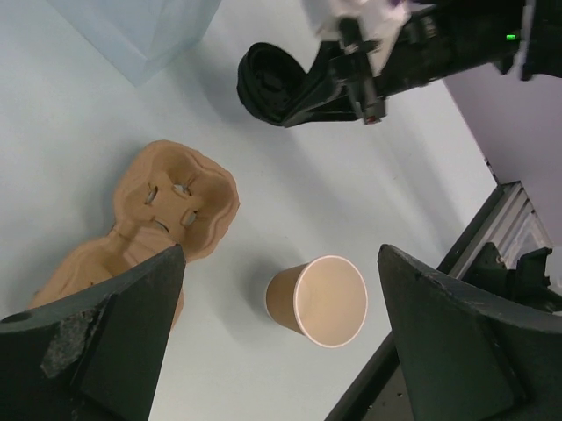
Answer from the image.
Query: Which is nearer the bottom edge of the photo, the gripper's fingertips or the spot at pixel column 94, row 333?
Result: the spot at pixel column 94, row 333
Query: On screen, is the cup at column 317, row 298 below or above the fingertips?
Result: below
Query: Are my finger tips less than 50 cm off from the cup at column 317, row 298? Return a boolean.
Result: true
